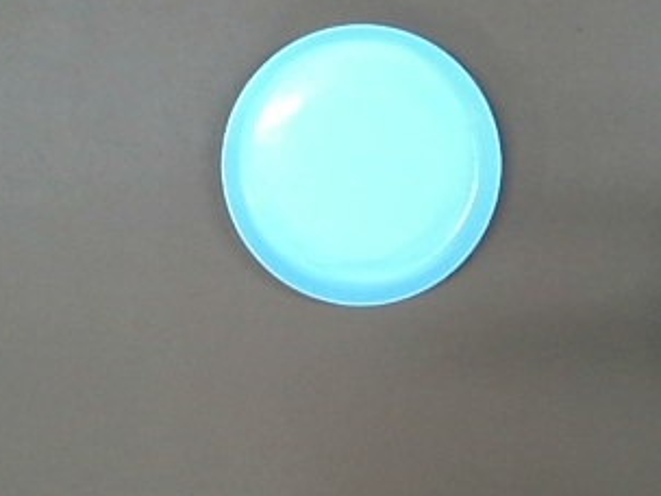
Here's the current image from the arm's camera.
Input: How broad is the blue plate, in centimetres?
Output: 18.7cm
